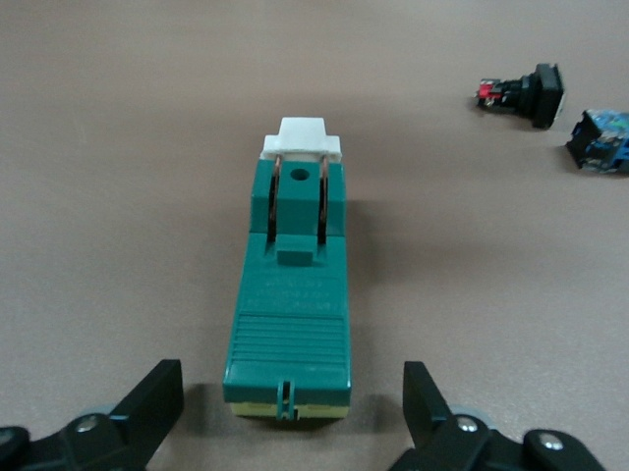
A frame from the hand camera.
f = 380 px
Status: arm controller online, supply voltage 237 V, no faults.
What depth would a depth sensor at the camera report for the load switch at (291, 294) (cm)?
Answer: approximately 15.0 centimetres
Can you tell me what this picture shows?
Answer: A teal electrical knife switch with a white end lies on a plain beige-grey surface between two black gripper fingers, with a black-and-red part and a blue-and-black part at the upper right.
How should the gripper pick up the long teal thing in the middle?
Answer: Grip it gently by the sides of its teal body, keeping clear of the exposed metal strips.
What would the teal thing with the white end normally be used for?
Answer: Switching an electrical circuit on or off
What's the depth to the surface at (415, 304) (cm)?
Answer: approximately 18.7 centimetres
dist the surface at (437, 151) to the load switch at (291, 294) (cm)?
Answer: approximately 18.5 centimetres
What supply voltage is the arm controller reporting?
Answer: The reported supply voltage is 237 V.
